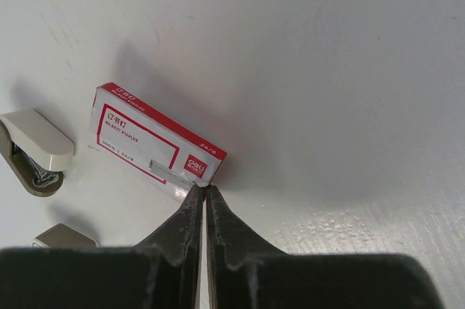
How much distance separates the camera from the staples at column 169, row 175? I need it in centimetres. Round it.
Approx. 15 centimetres.
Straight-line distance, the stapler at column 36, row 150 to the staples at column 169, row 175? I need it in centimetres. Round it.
Approx. 11 centimetres.
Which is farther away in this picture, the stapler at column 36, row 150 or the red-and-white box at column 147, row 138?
The stapler.
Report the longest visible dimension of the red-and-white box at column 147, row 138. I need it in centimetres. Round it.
Approx. 7 centimetres.
